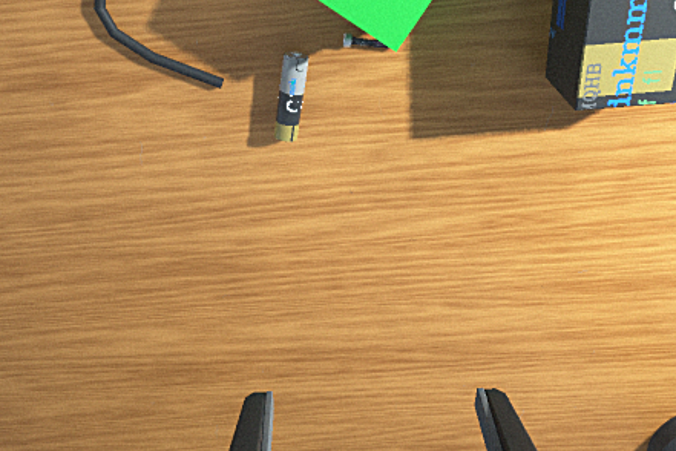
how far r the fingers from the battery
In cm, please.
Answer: 27.3 centimetres
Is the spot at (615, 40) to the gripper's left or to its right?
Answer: right
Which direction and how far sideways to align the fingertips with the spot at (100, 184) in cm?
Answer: left by 15.3 centimetres
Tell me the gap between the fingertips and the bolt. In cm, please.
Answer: 27.7 centimetres
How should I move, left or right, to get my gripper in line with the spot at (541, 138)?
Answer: right
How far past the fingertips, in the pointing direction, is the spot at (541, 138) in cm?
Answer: 27.8 centimetres
